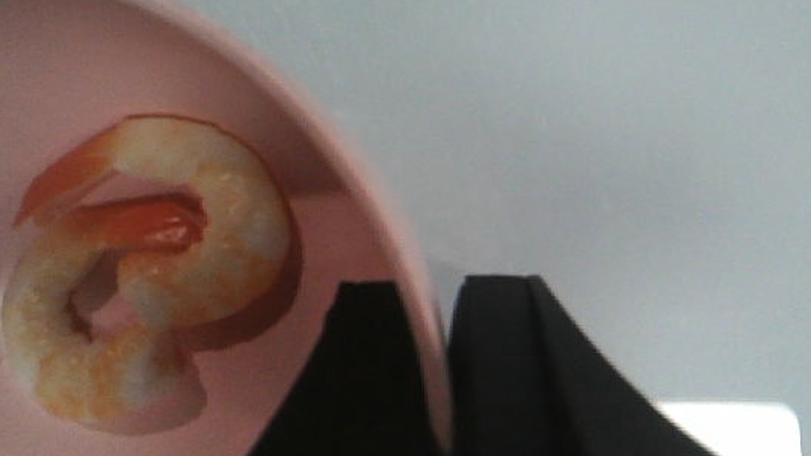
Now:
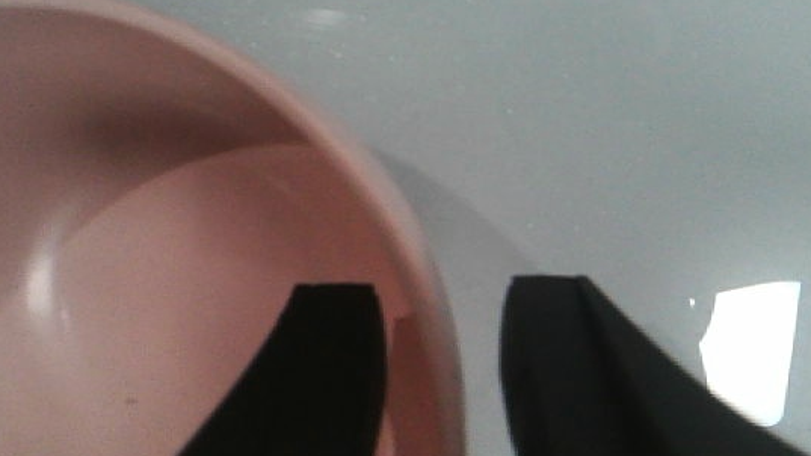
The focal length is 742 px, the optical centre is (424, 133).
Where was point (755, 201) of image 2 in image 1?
[686, 175]
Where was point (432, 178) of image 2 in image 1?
[435, 191]
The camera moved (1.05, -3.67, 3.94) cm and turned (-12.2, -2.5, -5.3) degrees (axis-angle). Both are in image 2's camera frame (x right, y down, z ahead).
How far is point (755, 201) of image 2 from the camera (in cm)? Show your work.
Match in image 1: (686, 175)
Lens distortion: small
Corrected for the turn = (686, 175) rotated by (12.2, 2.5, 5.3) degrees = (727, 42)
Shift in y = 42 - 201 = -159 px
Pixels from centre = 42 - 133 = -91 px
Depth = (focal length × move down - pixels from centre × move ahead) / shift = (742 × (-3.67) - (-91) × 3.94) / (-159) = (-2723.14 - (-358.54)) / (-159) = -2364.6 / (-159) = 14.9 cm
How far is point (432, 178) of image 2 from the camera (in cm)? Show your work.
Match in image 1: (435, 191)
Lens distortion: small
Corrected for the turn = (435, 191) rotated by (12.2, 2.5, 5.3) degrees = (470, 35)
Shift in y = 35 - 178 = -143 px
Pixels from centre = 35 - 133 = -98 px
Depth = (focal length × move down - pixels from centre × move ahead) / shift = (742 × (-3.67) - (-98) × 3.94) / (-143) = (-2723.14 - (-386.12)) / (-143) = -2337.02 / (-143) = 16.3 cm
